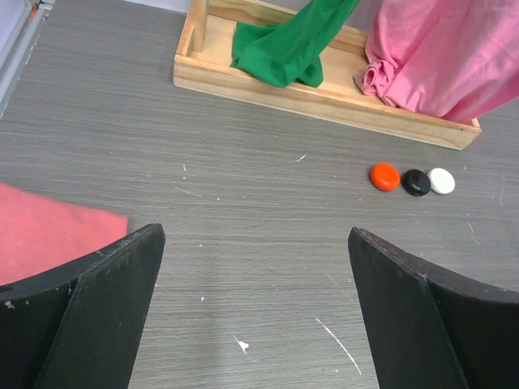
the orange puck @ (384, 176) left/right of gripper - Right.
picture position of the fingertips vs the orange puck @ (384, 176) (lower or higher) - Lower.
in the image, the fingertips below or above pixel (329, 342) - Above.
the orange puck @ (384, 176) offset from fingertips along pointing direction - 27 centimeters.
